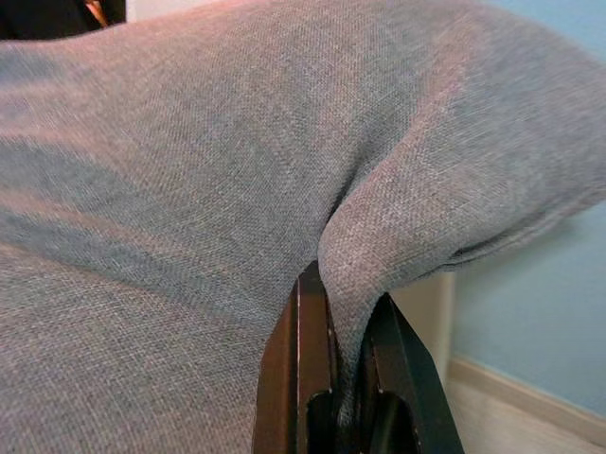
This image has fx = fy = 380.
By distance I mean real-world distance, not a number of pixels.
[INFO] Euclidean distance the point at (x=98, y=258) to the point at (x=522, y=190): 10.4 cm
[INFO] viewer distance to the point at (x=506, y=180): 8.9 cm
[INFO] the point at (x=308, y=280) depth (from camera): 7.9 cm
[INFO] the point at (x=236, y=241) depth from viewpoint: 10.2 cm
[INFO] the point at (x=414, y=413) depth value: 6.1 cm
